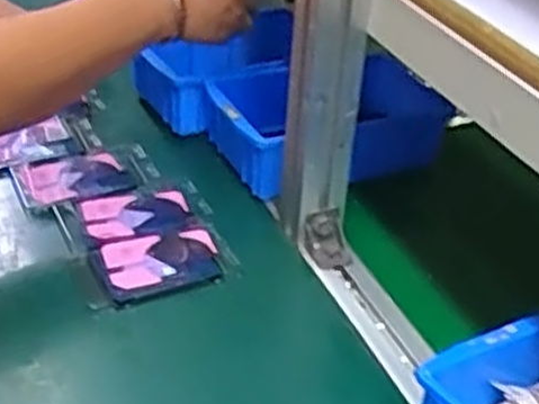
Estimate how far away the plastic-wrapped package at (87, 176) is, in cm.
77.7
